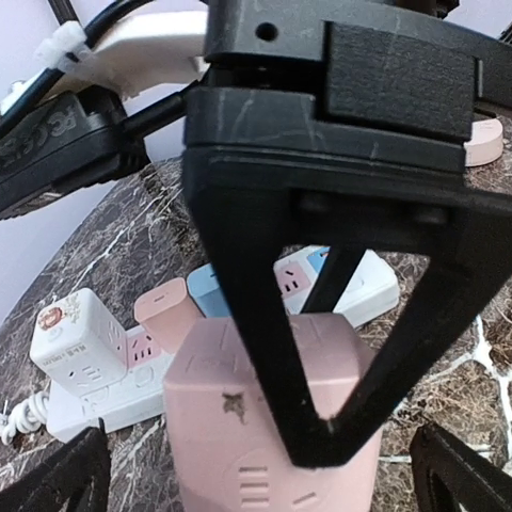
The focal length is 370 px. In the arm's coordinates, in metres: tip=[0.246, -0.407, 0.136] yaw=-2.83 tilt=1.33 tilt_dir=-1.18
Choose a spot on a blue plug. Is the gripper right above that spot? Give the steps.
Blue plug: at (206, 290)
Going straight down, the gripper lands at: (265, 451)
Gap right in the image ≈ -0.056 m
Gap up in the image ≈ 0.136 m
Image right, in the arm's axes = (cos(yaw), sin(yaw)) = (cos(-2.83), sin(-2.83)) = (-0.952, -0.307)
Image up, in the arm's axes = (-sin(yaw), cos(yaw)) = (0.307, -0.952)
Move = gap right × image right + gap up × image up = -0.056 × (-0.952, -0.307) + 0.136 × (0.307, -0.952) = (0.095, -0.112) m
Goal = tip + move = (0.246, -0.407) + (0.095, -0.112) = (0.341, -0.519) m
Distance to move = √(0.095² + (-0.112)²) = 0.147 m
Lined up (within 0.02 m)? 0.147 ≥ 0.02, so no
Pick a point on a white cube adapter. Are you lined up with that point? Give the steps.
White cube adapter: at (74, 341)
Going straight down, the gripper lands at: (265, 451)
Gap right in the image ≈ -0.148 m
Gap up in the image ≈ 0.101 m
Image right, in the arm's axes = (cos(yaw), sin(yaw)) = (cos(-2.83), sin(-2.83)) = (-0.952, -0.307)
Image up, in the arm's axes = (-sin(yaw), cos(yaw)) = (0.307, -0.952)
Move = gap right × image right + gap up × image up = -0.148 × (-0.952, -0.307) + 0.101 × (0.307, -0.952) = (0.172, -0.051) m
Goal = tip + move = (0.246, -0.407) + (0.172, -0.051) = (0.418, -0.458) m
Distance to move = √(0.172² + (-0.051)²) = 0.179 m
Lined up (within 0.02 m)? 0.179 ≥ 0.02, so no
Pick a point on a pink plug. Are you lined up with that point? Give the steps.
Pink plug: at (164, 309)
Going straight down, the gripper lands at: (265, 451)
Gap right in the image ≈ -0.086 m
Gap up in the image ≈ 0.127 m
Image right, in the arm's axes = (cos(yaw), sin(yaw)) = (cos(-2.83), sin(-2.83)) = (-0.952, -0.307)
Image up, in the arm's axes = (-sin(yaw), cos(yaw)) = (0.307, -0.952)
Move = gap right × image right + gap up × image up = -0.086 × (-0.952, -0.307) + 0.127 × (0.307, -0.952) = (0.121, -0.095) m
Goal = tip + move = (0.246, -0.407) + (0.121, -0.095) = (0.367, -0.502) m
Distance to move = √(0.121² + (-0.095)²) = 0.154 m
Lined up (within 0.02 m)? 0.154 ≥ 0.02, so no
